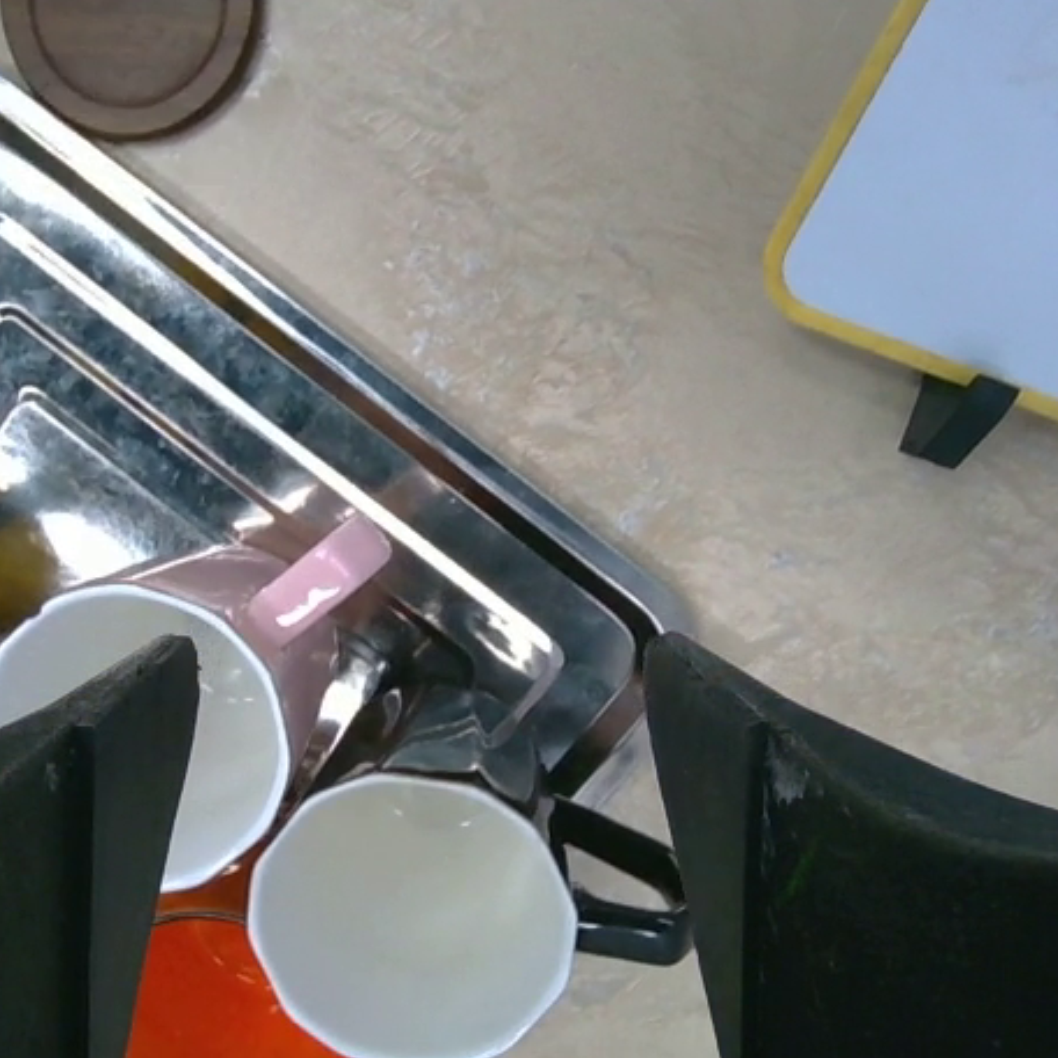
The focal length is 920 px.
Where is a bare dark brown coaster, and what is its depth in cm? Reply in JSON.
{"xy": [128, 59], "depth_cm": 30.7}
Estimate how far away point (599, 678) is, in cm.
33.2
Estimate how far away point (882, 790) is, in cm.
8.2
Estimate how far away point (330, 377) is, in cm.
31.8
